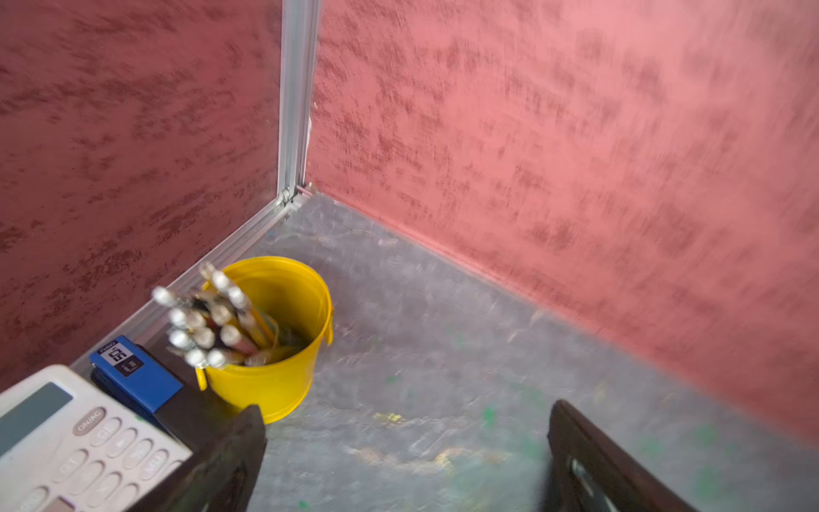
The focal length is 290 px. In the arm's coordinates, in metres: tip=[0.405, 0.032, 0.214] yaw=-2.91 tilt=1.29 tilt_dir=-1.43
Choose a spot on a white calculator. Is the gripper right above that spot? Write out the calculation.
White calculator: at (66, 443)
Where the gripper would land: below the image
Offset right in the image ≈ -0.189 m
Offset up in the image ≈ 0.026 m
Image right, in the arm's axes = (cos(yaw), sin(yaw)) = (cos(-2.91), sin(-2.91)) = (-0.973, -0.230)
Image up, in the arm's axes = (-sin(yaw), cos(yaw)) = (0.230, -0.973)
Move = offset right × image right + offset up × image up = -0.189 × (-0.973, -0.230) + 0.026 × (0.230, -0.973) = (0.190, 0.018) m
Goal = tip + move = (0.405, 0.032) + (0.190, 0.018) = (0.595, 0.050) m
Distance to move = √(0.190² + 0.018²) = 0.191 m
Lined up (within 0.02 m)? 0.191 ≥ 0.02, so no
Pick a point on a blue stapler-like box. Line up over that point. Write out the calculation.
Blue stapler-like box: at (132, 377)
Where the gripper would land: below the image
Offset right in the image ≈ -0.170 m
Offset up in the image ≈ 0.067 m
Image right, in the arm's axes = (cos(yaw), sin(yaw)) = (cos(-2.91), sin(-2.91)) = (-0.973, -0.230)
Image up, in the arm's axes = (-sin(yaw), cos(yaw)) = (0.230, -0.973)
Move = offset right × image right + offset up × image up = -0.170 × (-0.973, -0.230) + 0.067 × (0.230, -0.973) = (0.181, -0.026) m
Goal = tip + move = (0.405, 0.032) + (0.181, -0.026) = (0.586, 0.006) m
Distance to move = √(0.181² + (-0.026)²) = 0.183 m
Lined up already (within 0.02 m)? 0.183 ≥ 0.02, so no
